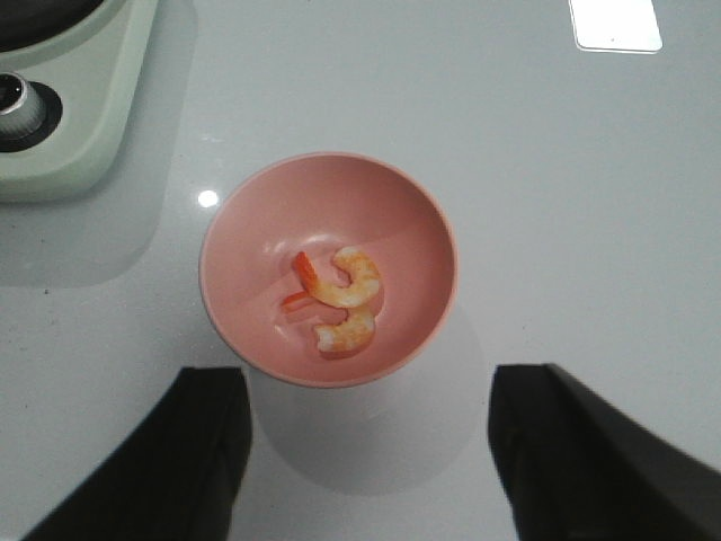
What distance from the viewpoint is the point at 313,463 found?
303 mm

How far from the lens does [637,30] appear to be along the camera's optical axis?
17.55 inches

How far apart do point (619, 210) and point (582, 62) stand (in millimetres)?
131

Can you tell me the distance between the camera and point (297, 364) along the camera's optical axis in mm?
296

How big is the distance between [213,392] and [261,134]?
0.318 metres

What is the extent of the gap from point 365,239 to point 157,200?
14.4 centimetres

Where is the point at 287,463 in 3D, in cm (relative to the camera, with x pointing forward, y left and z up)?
(30.3, 3.8, -11.2)

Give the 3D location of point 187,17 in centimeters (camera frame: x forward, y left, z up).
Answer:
(44.0, 13.3, 18.8)

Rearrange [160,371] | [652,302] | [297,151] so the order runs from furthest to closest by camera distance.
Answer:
[297,151]
[652,302]
[160,371]

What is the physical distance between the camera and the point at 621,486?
7.8cm

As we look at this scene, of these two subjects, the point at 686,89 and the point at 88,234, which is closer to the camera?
the point at 88,234

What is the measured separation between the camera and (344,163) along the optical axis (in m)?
0.321

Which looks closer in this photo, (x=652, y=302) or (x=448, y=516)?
(x=448, y=516)

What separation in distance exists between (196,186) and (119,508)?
321mm

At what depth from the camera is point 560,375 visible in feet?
0.342

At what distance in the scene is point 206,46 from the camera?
16.84 inches

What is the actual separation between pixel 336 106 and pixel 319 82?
2.5 cm

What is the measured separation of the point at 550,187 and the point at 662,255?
0.082 m

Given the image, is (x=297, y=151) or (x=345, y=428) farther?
(x=297, y=151)

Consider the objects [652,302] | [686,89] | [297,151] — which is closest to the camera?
[652,302]

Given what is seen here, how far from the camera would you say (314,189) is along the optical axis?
12.99 inches

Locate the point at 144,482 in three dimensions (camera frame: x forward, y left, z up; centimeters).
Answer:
(8.0, 3.0, -3.2)

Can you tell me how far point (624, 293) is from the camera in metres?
0.349
